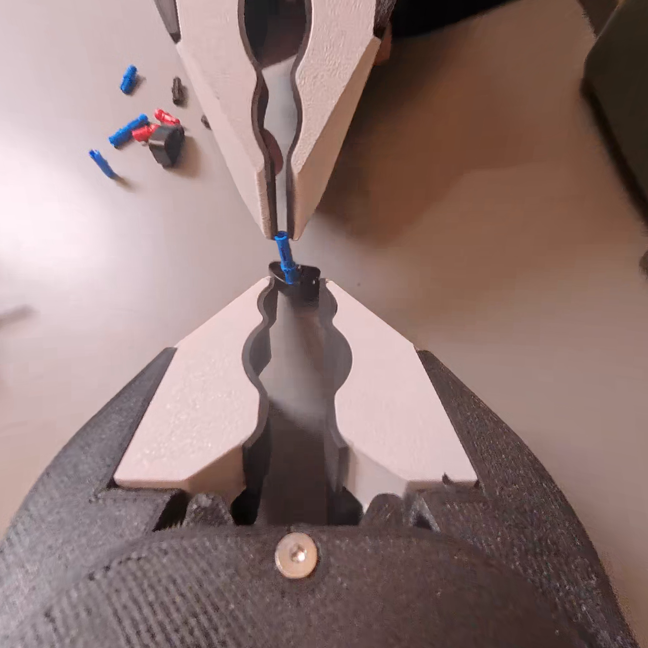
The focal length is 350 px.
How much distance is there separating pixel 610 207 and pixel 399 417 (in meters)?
0.177

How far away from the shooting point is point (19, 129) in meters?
0.177

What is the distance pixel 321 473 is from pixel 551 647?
101 mm

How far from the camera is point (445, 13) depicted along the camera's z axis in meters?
0.206

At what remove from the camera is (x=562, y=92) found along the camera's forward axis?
20.0 centimetres

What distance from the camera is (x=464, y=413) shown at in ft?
0.263

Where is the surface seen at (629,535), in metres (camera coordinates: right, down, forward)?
(0.112, 0.078, 0.140)

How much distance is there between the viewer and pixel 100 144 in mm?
177

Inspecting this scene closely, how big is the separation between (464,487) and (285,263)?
97 mm

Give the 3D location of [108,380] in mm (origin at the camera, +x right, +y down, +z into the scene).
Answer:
(-93, 24, 144)

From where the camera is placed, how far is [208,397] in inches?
3.12

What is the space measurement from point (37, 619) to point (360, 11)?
147mm

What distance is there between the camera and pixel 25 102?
182mm

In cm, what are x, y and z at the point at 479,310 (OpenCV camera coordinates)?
(6.9, -0.6, 16.2)

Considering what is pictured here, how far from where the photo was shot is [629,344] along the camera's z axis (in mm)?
161

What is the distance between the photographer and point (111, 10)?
0.671 feet

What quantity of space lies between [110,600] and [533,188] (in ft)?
0.710

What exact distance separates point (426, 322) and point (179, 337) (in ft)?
0.361
